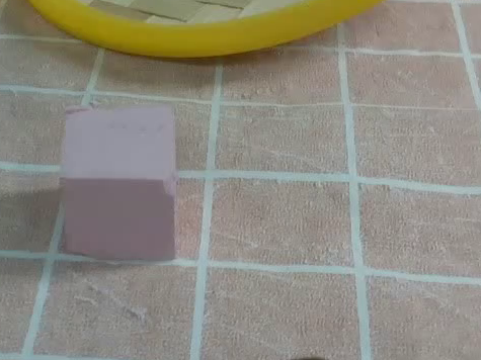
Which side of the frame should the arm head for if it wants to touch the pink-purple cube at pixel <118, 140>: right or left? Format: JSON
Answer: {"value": "left"}
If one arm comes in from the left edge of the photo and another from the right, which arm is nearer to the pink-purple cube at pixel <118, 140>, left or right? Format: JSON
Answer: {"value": "left"}
